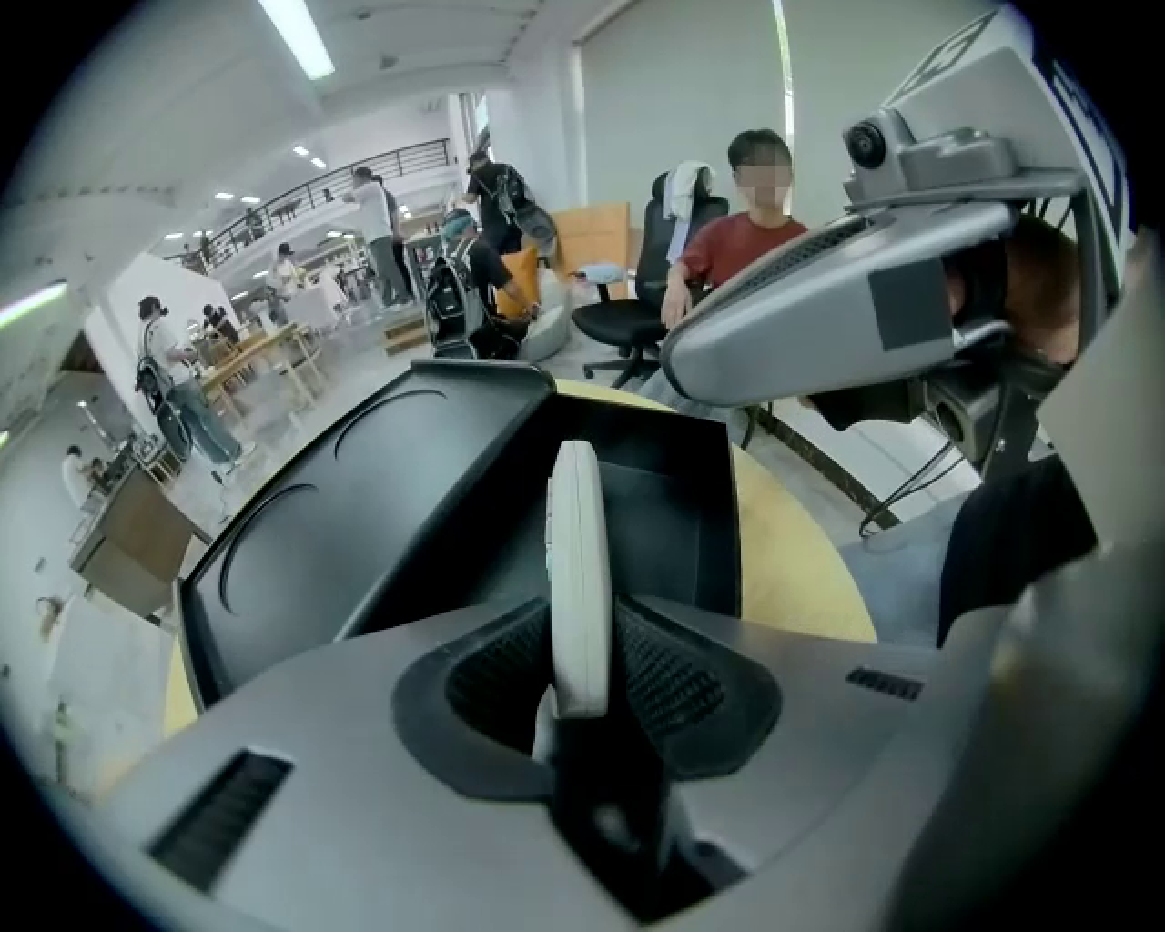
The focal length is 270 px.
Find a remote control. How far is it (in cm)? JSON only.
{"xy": [576, 565], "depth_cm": 9.4}
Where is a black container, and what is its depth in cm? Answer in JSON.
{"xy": [363, 530], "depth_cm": 12.4}
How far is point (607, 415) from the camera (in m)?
0.19
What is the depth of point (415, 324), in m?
2.82
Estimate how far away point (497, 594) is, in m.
0.16
